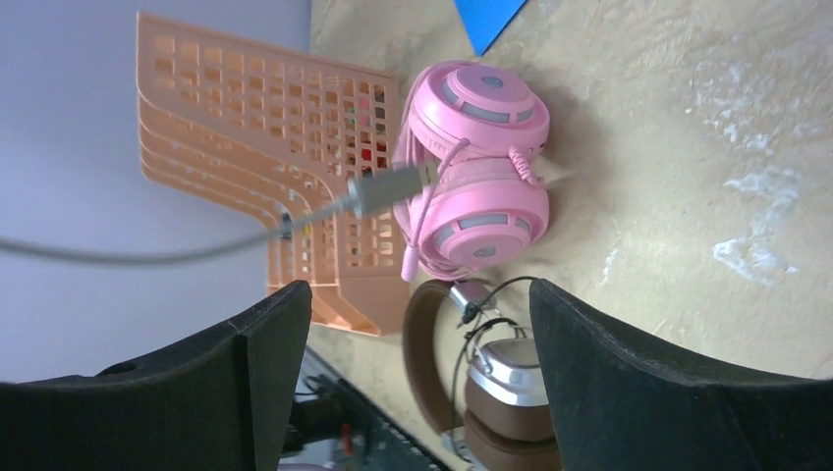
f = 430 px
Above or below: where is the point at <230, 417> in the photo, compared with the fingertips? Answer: Below
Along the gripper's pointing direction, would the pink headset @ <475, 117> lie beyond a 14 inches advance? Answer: No
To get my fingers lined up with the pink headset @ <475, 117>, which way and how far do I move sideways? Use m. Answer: 0.036 meters right
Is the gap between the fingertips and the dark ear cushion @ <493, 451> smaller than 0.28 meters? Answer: Yes
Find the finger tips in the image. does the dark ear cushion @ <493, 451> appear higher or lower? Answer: Lower
